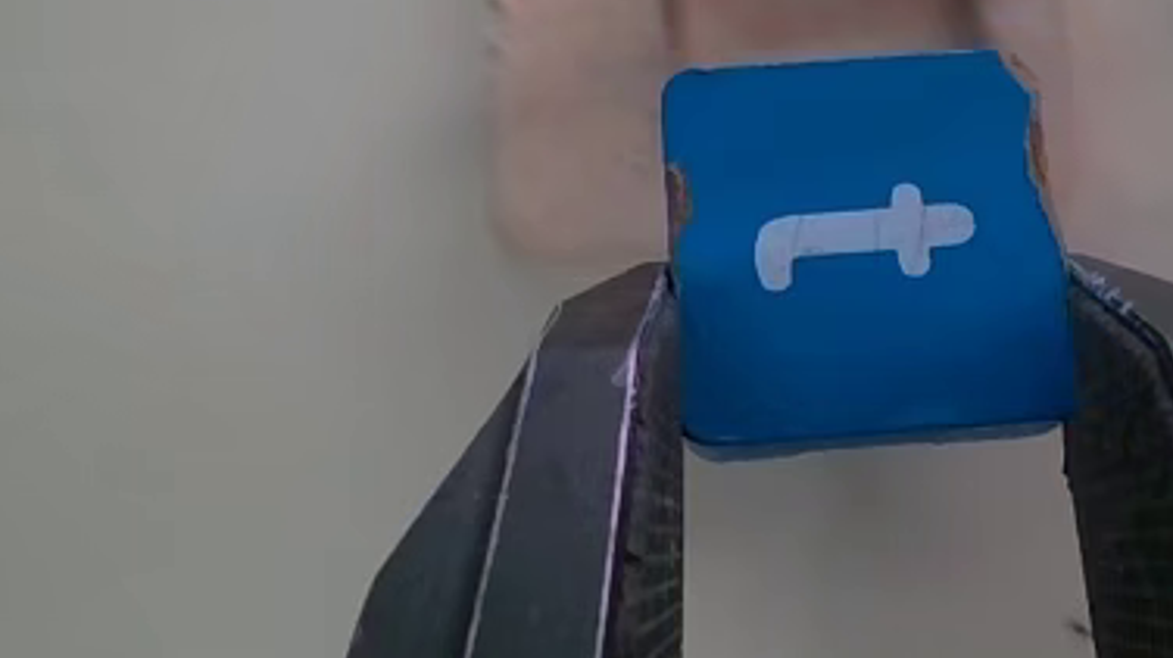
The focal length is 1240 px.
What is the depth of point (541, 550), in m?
0.065
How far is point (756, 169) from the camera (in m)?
0.101
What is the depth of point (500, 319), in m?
0.124
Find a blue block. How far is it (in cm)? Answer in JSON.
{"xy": [868, 260], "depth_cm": 9.6}
